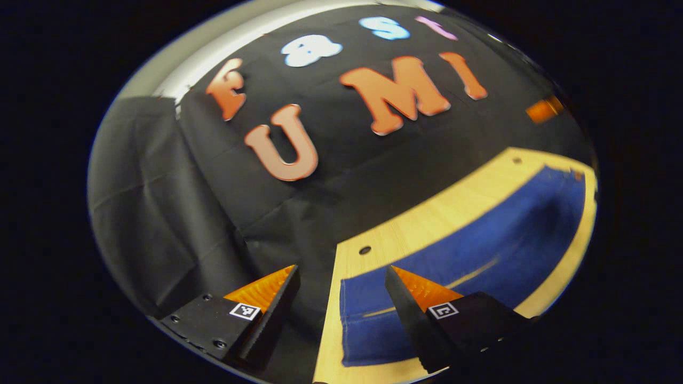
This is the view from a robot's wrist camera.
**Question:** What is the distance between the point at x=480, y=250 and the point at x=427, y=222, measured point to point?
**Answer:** Around 26.8 centimetres

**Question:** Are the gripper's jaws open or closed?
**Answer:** The jaws are open, with a gap between them.

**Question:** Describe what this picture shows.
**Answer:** A fisheye view past two gripper fingers with orange tips shows colourful letters spelling "Fast UMI" on a black cloth, with a pale wooden board and a blue panel at the lower right.

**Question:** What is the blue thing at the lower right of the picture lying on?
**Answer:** A pale wooden board

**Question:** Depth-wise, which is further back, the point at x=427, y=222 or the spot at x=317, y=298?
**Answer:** The spot at x=317, y=298

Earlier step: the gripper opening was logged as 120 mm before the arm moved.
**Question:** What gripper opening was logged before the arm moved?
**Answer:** 120 mm

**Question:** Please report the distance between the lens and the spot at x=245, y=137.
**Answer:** Around 54.7 centimetres

